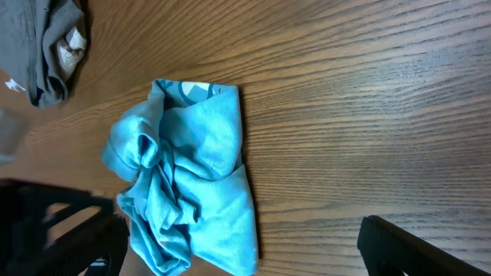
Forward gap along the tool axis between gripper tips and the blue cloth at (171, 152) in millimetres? 179 millimeters
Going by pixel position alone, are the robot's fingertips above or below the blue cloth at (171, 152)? Below
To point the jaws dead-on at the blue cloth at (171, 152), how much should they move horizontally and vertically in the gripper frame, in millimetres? 83 millimeters to the left and 62 millimeters down
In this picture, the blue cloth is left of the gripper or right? Left
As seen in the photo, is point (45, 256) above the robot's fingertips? No
